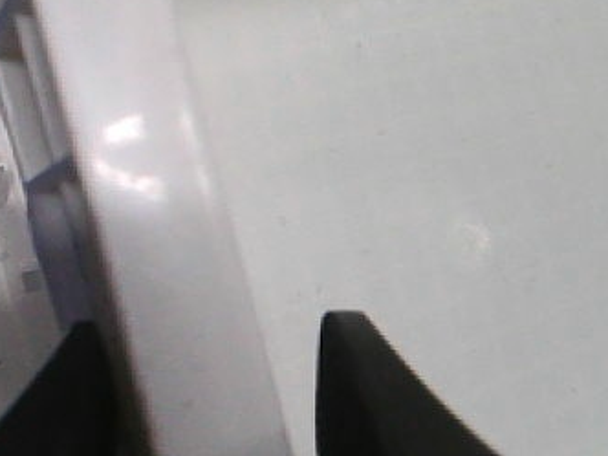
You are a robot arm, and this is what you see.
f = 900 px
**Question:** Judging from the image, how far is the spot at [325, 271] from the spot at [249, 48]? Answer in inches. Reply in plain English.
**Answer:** Just about 3.5 in.

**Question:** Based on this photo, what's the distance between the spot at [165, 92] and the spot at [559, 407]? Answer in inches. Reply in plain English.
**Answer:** Somewhere around 12.7 in.

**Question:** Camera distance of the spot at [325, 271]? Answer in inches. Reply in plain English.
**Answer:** The camera is 13.6 in from the spot at [325, 271].

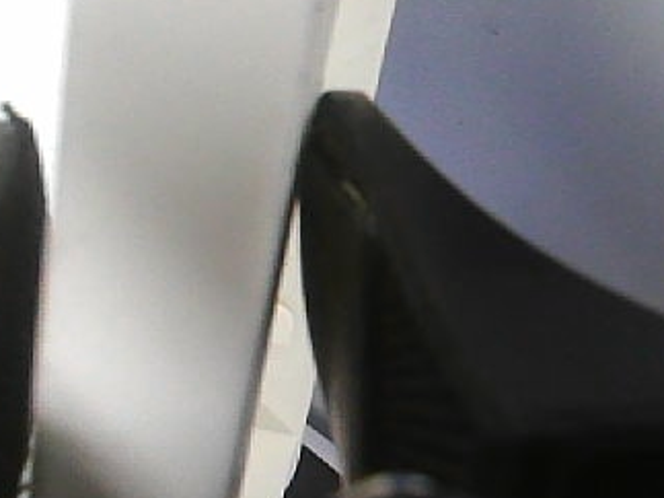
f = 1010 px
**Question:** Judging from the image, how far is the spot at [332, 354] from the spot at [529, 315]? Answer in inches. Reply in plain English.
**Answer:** Just about 1.6 in.

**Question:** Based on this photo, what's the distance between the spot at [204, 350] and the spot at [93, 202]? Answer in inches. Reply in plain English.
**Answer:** Somewhere around 0.7 in.

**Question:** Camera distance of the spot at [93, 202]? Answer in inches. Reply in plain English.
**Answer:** The camera is 4.0 in from the spot at [93, 202].

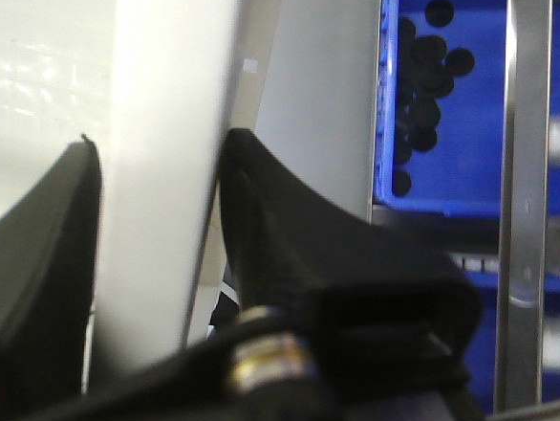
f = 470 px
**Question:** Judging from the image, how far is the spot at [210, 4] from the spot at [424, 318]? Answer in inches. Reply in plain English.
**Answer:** Just about 2.6 in.

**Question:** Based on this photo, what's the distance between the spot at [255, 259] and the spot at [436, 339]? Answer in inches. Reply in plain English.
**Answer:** Somewhere around 1.4 in.

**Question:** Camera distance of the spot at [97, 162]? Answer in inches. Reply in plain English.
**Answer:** The camera is 4.2 in from the spot at [97, 162].

